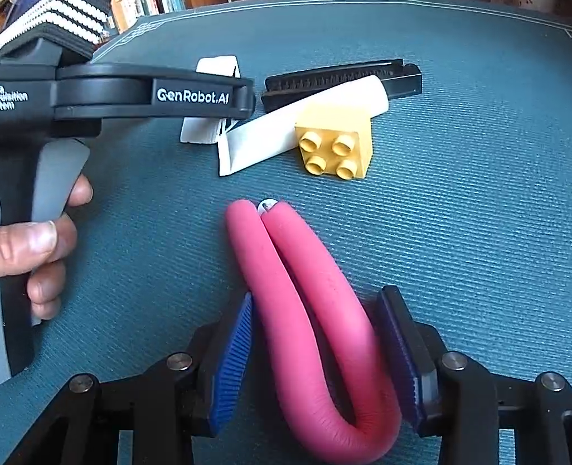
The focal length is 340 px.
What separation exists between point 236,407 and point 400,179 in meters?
0.123

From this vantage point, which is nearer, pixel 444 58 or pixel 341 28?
pixel 444 58

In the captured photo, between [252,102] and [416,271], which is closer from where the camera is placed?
[416,271]

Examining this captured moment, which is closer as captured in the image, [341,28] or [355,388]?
[355,388]

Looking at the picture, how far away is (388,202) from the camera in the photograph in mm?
150

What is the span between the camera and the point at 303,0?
0.379 metres

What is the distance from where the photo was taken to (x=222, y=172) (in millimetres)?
182

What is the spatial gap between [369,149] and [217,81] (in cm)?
7.8

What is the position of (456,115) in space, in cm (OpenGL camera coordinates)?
(10.2, 6.9, -17.8)

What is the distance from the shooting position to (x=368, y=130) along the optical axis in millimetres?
151

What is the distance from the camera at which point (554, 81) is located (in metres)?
0.185

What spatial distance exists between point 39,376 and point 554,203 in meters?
0.267

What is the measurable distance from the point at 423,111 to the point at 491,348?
14.2cm

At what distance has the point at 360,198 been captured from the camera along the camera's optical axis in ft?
0.509

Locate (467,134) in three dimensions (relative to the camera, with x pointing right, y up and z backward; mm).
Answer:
(100, 53, -165)

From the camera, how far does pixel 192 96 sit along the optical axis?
0.402ft

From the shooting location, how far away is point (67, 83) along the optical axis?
0.086m

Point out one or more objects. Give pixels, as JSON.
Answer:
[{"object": "bent pink foam roller", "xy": [318, 328]}]
